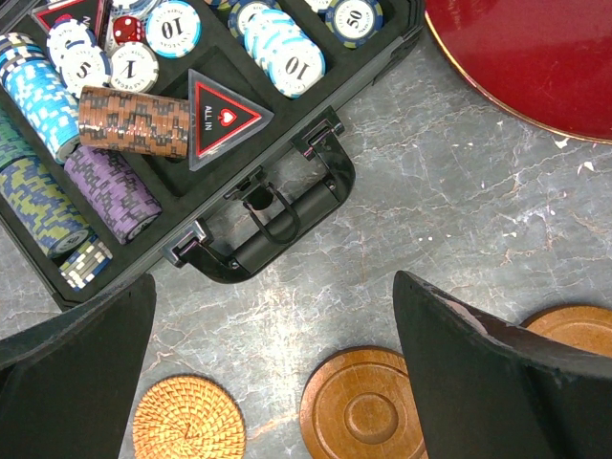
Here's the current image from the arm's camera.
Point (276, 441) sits 33.3 cm from the camera.
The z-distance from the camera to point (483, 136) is 32.2 cm.
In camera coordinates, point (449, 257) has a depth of 32.3 cm.
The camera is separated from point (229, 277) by 32.0 cm.
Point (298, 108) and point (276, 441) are 26.0 cm apart.
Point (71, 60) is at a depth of 28.1 cm.
